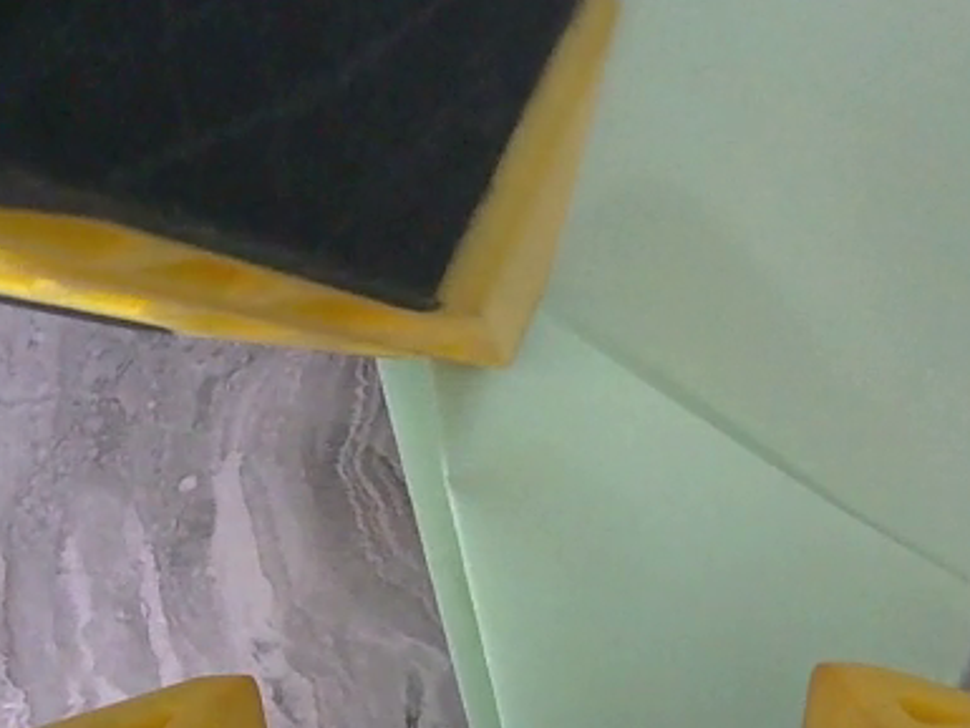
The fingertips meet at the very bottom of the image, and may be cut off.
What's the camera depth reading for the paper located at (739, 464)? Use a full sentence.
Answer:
The distance from the camera to the paper located at (739, 464) is 0.143 m.
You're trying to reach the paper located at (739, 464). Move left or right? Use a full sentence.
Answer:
In the photo, the paper located at (739, 464) is found to the right of the gripper.
